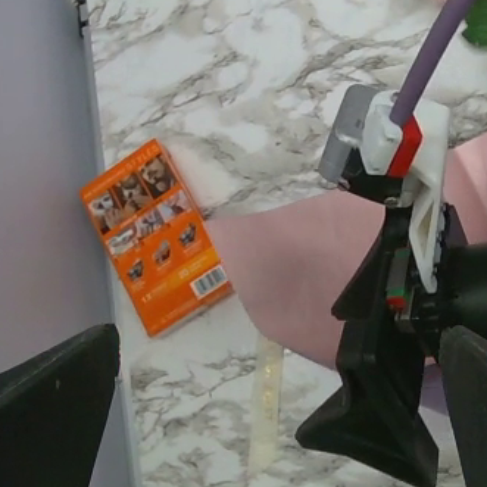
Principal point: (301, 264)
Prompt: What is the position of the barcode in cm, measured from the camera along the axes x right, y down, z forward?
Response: (-8.8, 1.5, 54.0)

